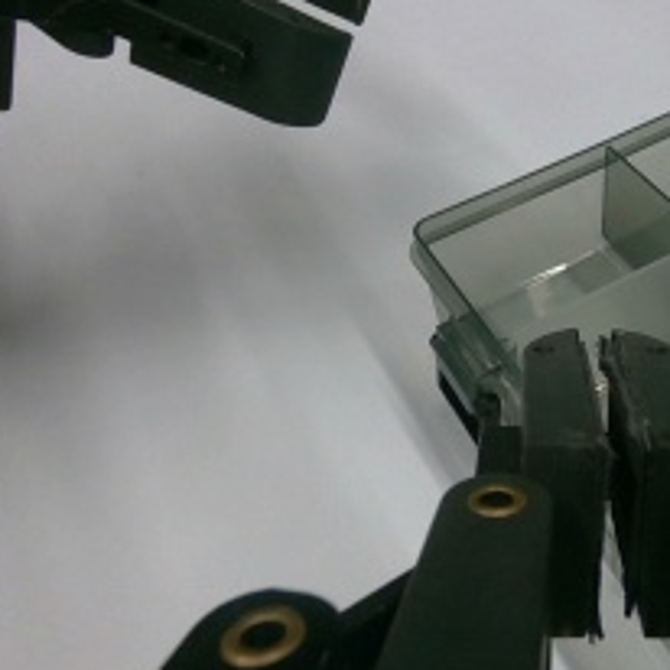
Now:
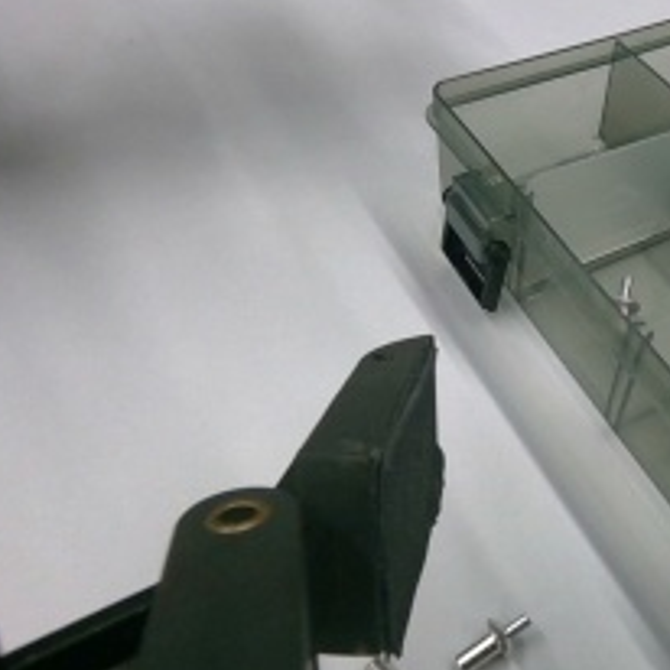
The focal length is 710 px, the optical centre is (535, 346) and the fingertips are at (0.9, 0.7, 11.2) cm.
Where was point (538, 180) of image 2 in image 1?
[521, 332]
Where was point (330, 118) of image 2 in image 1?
[326, 249]
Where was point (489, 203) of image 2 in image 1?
[473, 355]
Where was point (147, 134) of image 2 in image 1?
[145, 290]
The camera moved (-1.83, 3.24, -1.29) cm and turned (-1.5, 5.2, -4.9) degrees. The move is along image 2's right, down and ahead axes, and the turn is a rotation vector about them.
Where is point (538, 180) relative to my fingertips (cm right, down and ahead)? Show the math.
Match in image 1: (521, 332)
Lens distortion: small
Without the rotation = (521, 332) rotated by (1.5, -5.2, 4.9) degrees = (458, 309)
Parallax in y = 309 − 180 = 129 px
Pixels from centre = 309 − 346 = -37 px
Depth = (focal length × move down − pixels from centre × move ahead) / parallax = (710 × 3.24 − (-37) × (-1.29)) / 129 = (2300.4 − 47.73) / 129 = 2252.67 / 129 = 17.5 cm
Right of the camera = (x − centre x) × depth / focal length = (538 − 535) × 17.5 / 710 = 0.1 cm
Down from the camera = (y − centre y) × depth / focal length = (180 − 346) × 17.5 / 710 = -4.1 cm
Offset = (right, down, depth) − fingertips = (0.1, -4.1, 17.5) − (0.9, 0.7, 11.2) = (-0.8, -4.8, 6.3) cm
Between the fingers? no
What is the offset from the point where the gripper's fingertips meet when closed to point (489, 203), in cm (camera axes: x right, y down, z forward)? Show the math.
Match in image 1: (473, 355)
Lens distortion: small
Without the rotation = (473, 355) rotated by (1.5, -5.2, 4.9) degrees = (408, 328)
Parallax in y = 328 − 203 = 125 px
Pixels from centre = 328 − 346 = -18 px
Depth = (focal length × move down − pixels from centre × move ahead) / parallax = (710 × 3.24 − (-18) × (-1.29)) / 125 = (2300.4 − 23.22) / 125 = 2277.18 / 125 = 18.2 cm
Right of the camera = (x − centre x) × depth / focal length = (489 − 535) × 18.2 / 710 = -1.2 cm
Down from the camera = (y − centre y) × depth / focal length = (203 − 346) × 18.2 / 710 = -3.7 cm
Offset = (right, down, depth) − fingertips = (-1.2, -3.7, 18.2) − (0.9, 0.7, 11.2) = (-2.1, -4.4, 7.0) cm
Between the fingers? no
